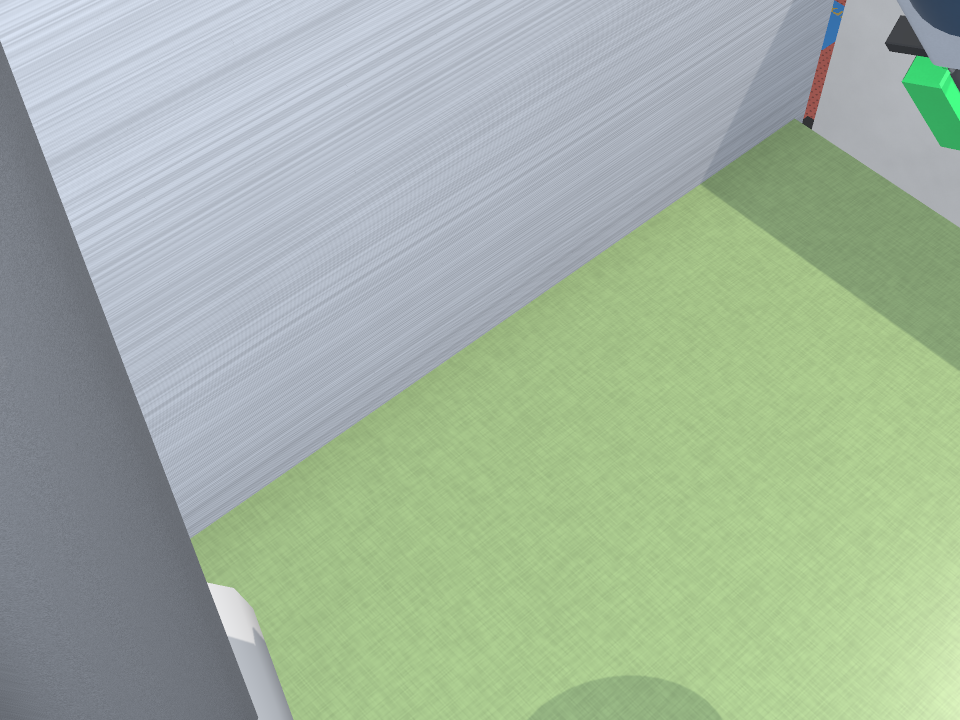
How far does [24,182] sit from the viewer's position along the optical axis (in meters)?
0.258

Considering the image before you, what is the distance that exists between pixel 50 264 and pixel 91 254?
30.4 cm

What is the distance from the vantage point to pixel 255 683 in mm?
513

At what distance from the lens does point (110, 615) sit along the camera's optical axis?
35.3cm

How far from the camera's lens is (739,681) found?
2.317 ft

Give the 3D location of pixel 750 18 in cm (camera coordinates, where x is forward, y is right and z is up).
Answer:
(83.5, 16.8, 21.3)

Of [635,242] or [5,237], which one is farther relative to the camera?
[635,242]

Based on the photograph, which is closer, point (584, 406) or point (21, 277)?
point (21, 277)

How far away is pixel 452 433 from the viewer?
31.57 inches

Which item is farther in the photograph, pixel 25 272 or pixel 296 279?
pixel 296 279

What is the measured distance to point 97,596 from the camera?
0.343 m

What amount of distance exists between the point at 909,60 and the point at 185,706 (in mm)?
734

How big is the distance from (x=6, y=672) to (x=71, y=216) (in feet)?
0.785

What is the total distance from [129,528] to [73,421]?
0.051m

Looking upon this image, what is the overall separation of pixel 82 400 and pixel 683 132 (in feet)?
2.061

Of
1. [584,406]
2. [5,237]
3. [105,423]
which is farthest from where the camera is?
[584,406]

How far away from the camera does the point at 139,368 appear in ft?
2.080

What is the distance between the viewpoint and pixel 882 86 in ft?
3.205

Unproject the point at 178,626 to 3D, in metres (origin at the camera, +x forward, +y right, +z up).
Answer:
(0.388, -0.087, -0.077)

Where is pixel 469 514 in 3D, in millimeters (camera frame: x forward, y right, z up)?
(768, -6, -88)

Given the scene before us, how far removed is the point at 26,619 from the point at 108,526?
3.3 centimetres

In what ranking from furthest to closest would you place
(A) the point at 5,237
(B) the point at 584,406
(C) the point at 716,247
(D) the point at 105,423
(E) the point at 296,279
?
(C) the point at 716,247 > (B) the point at 584,406 > (E) the point at 296,279 > (D) the point at 105,423 > (A) the point at 5,237

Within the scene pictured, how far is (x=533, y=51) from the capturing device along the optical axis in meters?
0.697
